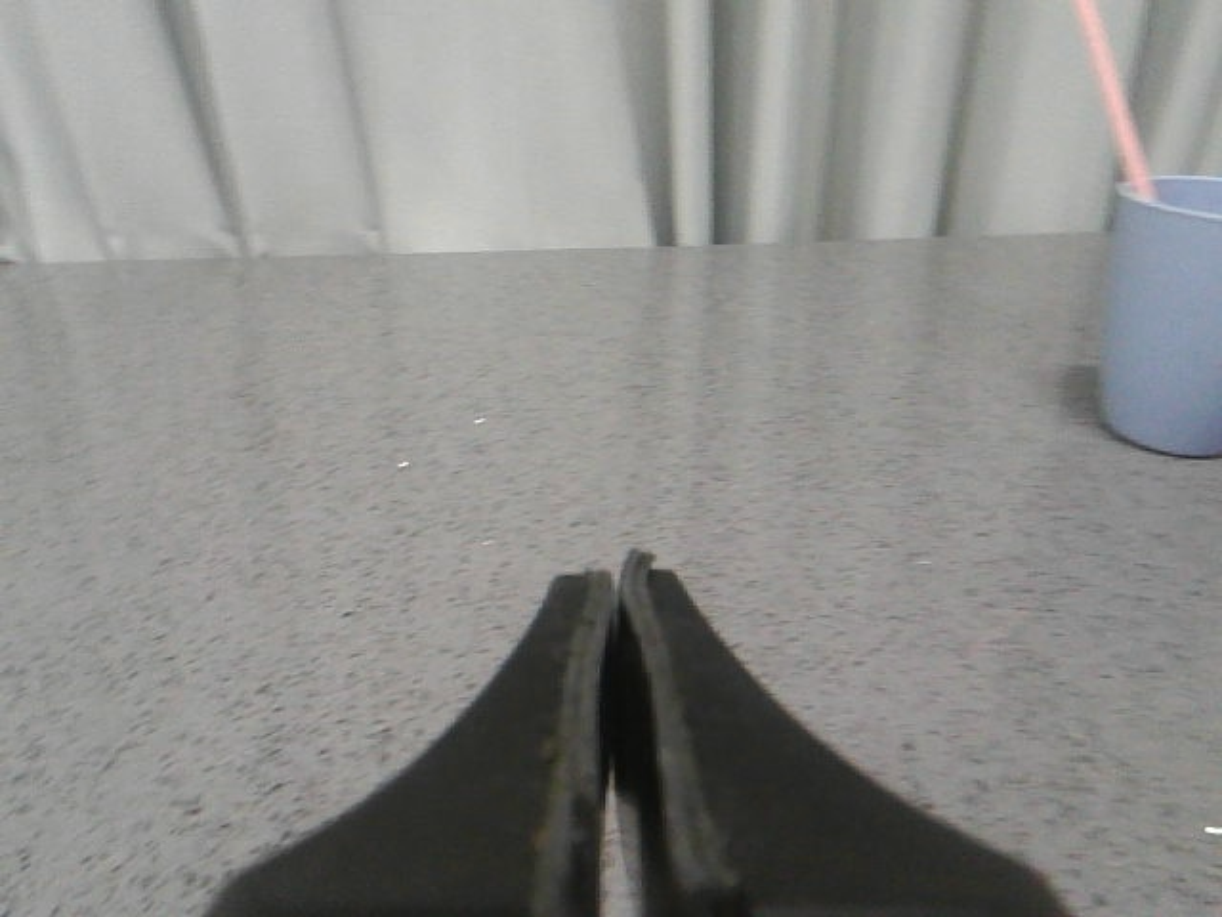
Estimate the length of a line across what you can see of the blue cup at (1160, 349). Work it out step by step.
Real size ≈ 11.8 cm
Edge pixels: (1160, 178), (1160, 451)
Size in the image = 451 − 178 = 273 px
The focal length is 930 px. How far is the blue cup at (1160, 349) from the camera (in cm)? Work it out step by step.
Distance from the camera = focal length × real size / size in the image = 930 × 11.8 / 273 = 40.2 cm
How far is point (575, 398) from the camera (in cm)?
45.5
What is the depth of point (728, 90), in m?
0.68
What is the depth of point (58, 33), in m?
0.58
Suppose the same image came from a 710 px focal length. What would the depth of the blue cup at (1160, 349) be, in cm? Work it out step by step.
Distance from the camera = focal length × real size / size in the image = 710 × 11.8 / 273 = 30.7 cm
